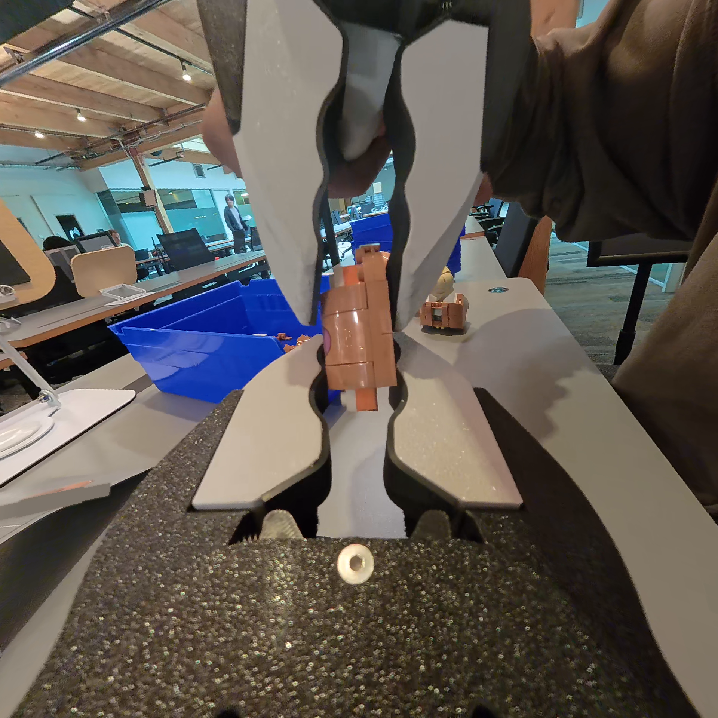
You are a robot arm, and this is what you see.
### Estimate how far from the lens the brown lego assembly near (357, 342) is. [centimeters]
9.2 centimeters

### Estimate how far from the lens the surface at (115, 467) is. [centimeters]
29.1 centimeters

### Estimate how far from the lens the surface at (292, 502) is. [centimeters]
6.9 centimeters

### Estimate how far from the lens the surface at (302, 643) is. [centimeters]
4.1 centimeters

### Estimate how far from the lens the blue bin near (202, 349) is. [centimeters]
30.3 centimeters

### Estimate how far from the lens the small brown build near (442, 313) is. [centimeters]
42.9 centimeters

